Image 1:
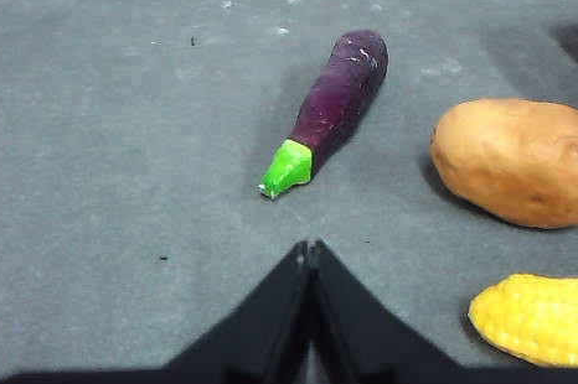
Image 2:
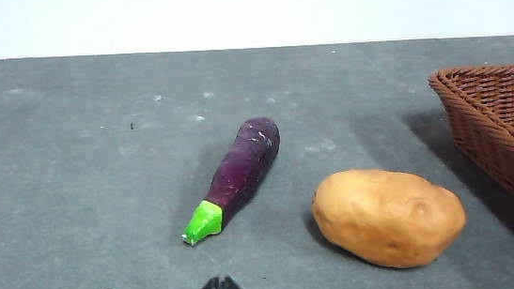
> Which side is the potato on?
right
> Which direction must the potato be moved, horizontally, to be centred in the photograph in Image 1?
left
